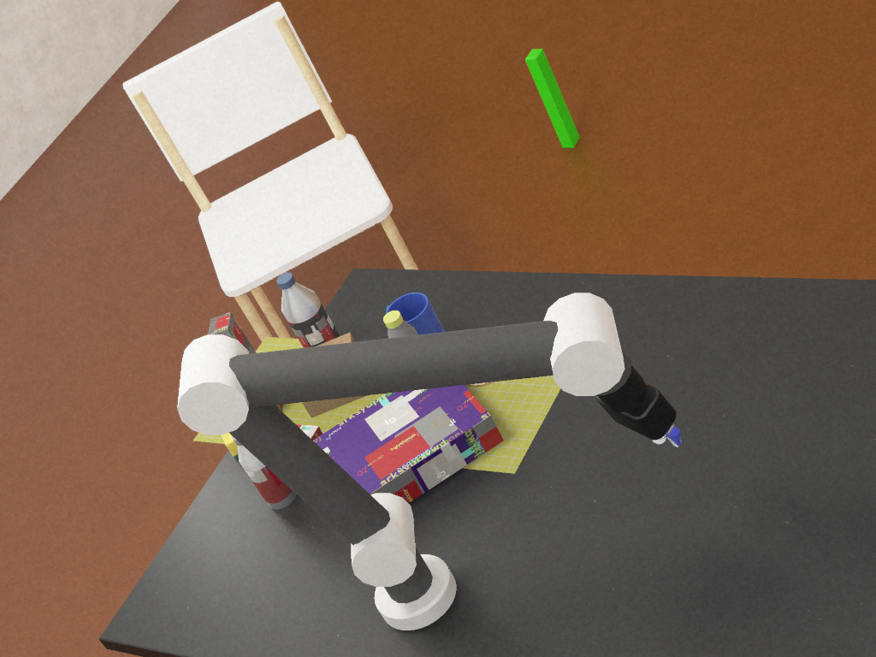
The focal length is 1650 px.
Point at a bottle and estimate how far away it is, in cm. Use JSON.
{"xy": [305, 313], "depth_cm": 285.3}
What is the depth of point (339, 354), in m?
2.097
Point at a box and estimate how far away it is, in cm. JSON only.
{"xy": [411, 440], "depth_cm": 260.0}
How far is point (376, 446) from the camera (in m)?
2.621
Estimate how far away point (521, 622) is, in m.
2.311
